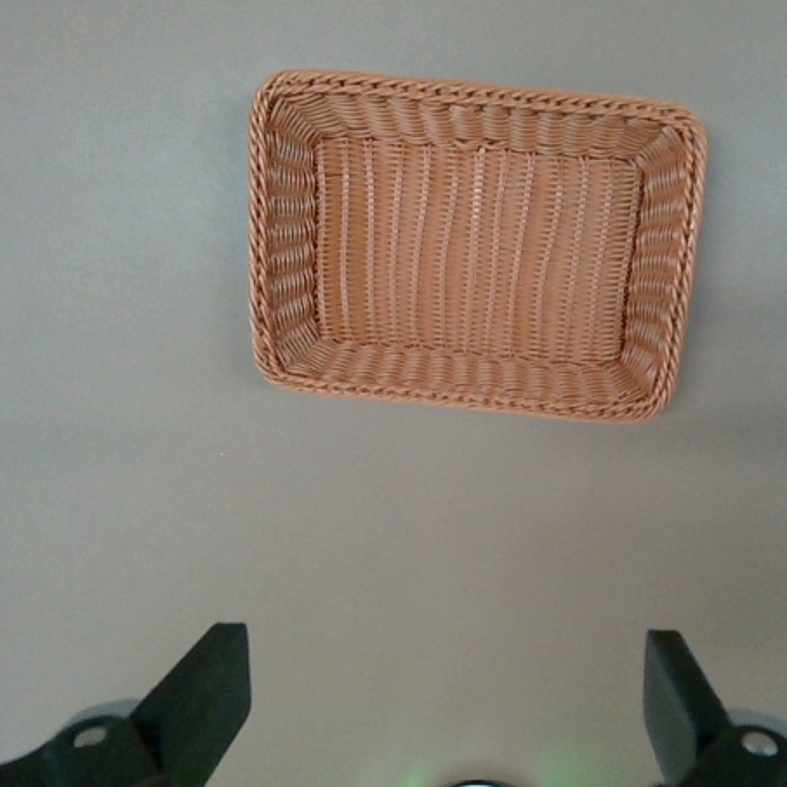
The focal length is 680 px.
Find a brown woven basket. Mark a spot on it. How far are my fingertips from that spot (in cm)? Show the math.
Where the fingertips would meet: pixel (447, 666), depth ≈ 16.4 cm
Brown woven basket: pixel (468, 244), depth ≈ 58.0 cm
Ahead = object depth - fingertip depth = 58.0 - 16.4 = 41.6 cm
Right of the fingertips ≈ -0.9 cm
Down from the fingertips ≈ -20.7 cm
Distance = √(ahead² + right² + down²) = √(41.6² + (-0.9)² + (-20.7)²) = 46.5 cm
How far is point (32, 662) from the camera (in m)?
0.698
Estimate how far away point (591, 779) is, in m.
0.711
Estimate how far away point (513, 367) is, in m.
0.595
